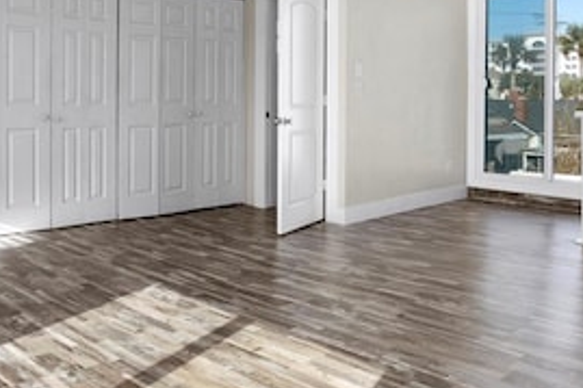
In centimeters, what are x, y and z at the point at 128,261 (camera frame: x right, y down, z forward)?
(-112, 45, 469)

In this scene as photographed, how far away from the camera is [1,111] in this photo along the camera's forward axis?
16.9 ft

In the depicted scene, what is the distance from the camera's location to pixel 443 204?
23.5ft

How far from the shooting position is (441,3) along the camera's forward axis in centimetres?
695

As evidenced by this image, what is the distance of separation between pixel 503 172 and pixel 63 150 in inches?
180

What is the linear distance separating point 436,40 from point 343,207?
2217 mm

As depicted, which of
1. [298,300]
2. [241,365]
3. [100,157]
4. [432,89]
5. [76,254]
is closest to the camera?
[241,365]

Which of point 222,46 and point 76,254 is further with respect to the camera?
point 222,46

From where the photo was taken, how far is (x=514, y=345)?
3288 mm

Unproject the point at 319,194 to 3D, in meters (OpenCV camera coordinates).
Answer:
(0.24, -0.02, 6.16)

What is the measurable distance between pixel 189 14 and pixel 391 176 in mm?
2482

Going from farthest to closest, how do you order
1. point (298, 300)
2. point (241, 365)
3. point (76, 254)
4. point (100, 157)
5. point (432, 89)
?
point (432, 89)
point (100, 157)
point (76, 254)
point (298, 300)
point (241, 365)

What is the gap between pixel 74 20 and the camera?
545cm

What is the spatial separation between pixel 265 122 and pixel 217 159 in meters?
0.61

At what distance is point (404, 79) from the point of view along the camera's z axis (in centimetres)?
659

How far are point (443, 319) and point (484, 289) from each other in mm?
676

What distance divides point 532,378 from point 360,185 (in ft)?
11.1

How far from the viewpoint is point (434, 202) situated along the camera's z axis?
23.4 ft

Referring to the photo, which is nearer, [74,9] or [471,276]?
[471,276]

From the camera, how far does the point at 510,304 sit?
389cm

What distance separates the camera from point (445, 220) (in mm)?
6326

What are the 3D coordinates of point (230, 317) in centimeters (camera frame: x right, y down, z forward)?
(-32, 62, 358)

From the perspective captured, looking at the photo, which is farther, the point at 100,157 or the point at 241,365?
the point at 100,157
